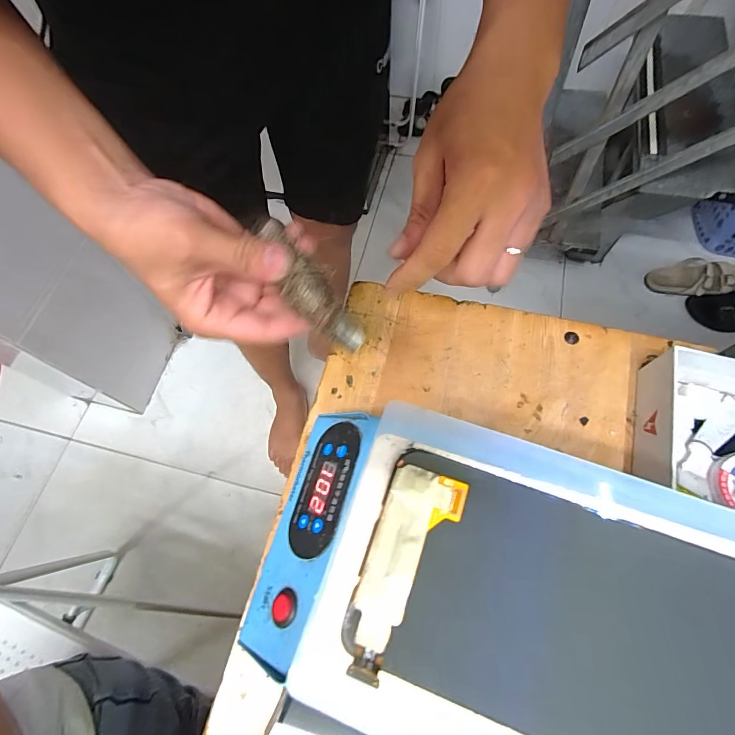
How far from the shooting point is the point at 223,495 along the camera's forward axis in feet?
3.147

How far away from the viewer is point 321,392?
0.318 meters

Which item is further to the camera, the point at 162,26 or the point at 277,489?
the point at 277,489

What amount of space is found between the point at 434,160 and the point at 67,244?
837 millimetres

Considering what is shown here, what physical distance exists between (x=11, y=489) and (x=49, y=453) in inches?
6.81

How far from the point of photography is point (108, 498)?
96.0 centimetres

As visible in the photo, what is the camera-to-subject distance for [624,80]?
639 millimetres

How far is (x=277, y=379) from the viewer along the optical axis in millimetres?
907

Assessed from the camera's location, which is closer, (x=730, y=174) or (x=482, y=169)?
(x=482, y=169)

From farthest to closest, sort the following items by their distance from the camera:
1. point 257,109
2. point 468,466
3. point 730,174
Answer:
point 730,174
point 257,109
point 468,466

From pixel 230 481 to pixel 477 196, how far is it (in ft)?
3.029

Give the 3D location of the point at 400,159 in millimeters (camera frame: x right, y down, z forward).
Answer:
(103, -641, 1252)

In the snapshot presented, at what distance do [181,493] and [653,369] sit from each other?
97.5cm

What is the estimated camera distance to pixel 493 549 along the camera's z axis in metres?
0.158

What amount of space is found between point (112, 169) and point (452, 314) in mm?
259

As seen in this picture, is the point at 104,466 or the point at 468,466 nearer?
the point at 468,466

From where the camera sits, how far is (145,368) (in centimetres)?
103.0

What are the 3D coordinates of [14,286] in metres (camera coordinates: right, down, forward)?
(-0.601, -0.138, 0.691)

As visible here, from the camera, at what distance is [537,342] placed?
0.326 metres

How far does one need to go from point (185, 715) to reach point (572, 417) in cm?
44.3

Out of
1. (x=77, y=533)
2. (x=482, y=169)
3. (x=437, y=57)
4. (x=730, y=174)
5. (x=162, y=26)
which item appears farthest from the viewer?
(x=437, y=57)

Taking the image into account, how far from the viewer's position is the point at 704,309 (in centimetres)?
106.6

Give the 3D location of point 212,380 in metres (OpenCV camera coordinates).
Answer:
(-0.410, 0.034, 1.075)
